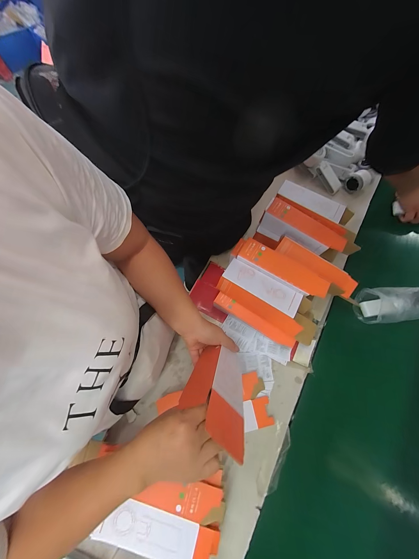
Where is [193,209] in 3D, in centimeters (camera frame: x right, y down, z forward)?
(-2.8, -12.0, 37.5)

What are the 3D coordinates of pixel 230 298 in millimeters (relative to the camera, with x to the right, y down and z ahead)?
(50, 45, 520)

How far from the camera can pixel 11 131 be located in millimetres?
140

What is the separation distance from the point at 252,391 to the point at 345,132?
82.9cm

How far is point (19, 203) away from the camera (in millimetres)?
152

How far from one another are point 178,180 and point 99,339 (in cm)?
24.9

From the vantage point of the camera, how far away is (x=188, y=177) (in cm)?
32.6

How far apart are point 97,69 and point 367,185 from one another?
785 millimetres

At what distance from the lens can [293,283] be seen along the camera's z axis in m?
0.479

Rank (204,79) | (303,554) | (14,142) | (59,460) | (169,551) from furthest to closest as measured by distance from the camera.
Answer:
(303,554) > (169,551) > (204,79) > (59,460) > (14,142)

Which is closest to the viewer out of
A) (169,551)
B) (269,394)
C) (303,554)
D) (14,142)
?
(14,142)

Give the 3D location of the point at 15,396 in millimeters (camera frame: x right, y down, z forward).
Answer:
(-148, 89, 167)

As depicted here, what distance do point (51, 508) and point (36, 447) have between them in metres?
0.153

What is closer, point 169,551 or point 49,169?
point 49,169

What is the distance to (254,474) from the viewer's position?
1.490 ft

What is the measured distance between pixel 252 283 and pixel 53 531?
1.473 ft

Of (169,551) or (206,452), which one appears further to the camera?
(169,551)

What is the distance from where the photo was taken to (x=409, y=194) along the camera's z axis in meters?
0.634

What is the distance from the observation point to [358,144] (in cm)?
72.5

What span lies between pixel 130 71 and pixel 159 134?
6.7 cm

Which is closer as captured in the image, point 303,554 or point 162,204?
point 162,204

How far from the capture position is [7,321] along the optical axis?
0.150 meters

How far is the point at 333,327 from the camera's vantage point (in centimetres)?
107.0
